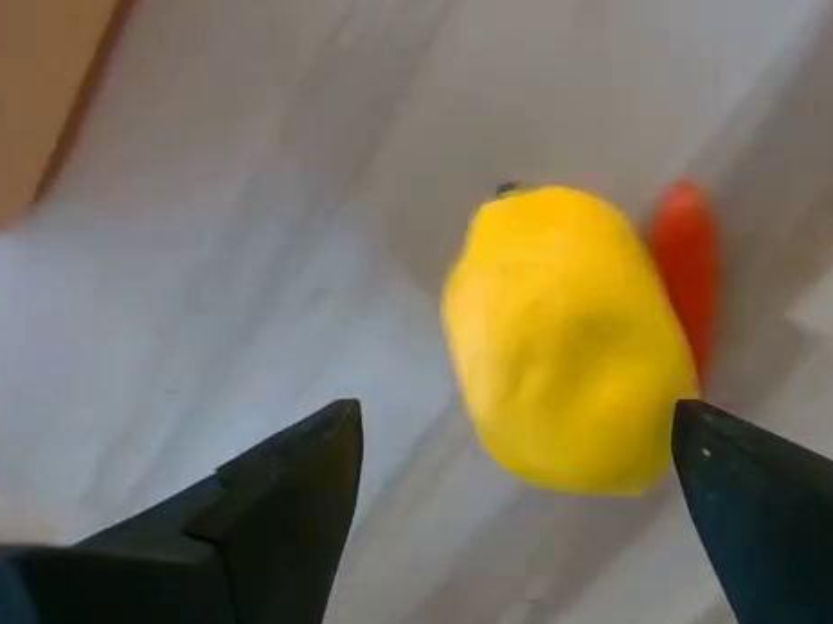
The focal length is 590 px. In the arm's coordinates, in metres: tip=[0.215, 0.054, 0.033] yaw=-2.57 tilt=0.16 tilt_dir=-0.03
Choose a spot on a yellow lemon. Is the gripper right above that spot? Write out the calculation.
Yellow lemon: at (567, 342)
Spot straight below the gripper: (525, 428)
Error right in the image ≈ 0.007 m
Error up in the image ≈ 0.017 m
Image right, in the arm's axes = (cos(yaw), sin(yaw)) = (cos(-2.57), sin(-2.57)) = (-0.841, -0.541)
Image up, in the arm's axes = (-sin(yaw), cos(yaw)) = (0.541, -0.841)
Move = error right × image right + error up × image up = 0.007 × (-0.841, -0.541) + 0.017 × (0.541, -0.841) = (0.003, -0.018) m
Goal = tip + move = (0.215, 0.054) + (0.003, -0.018) = (0.218, 0.036) m
Length of the move = √(0.003² + (-0.018)²) = 0.018 m
Lined up (within 0.02 m)? 0.018 < 0.02, so yes
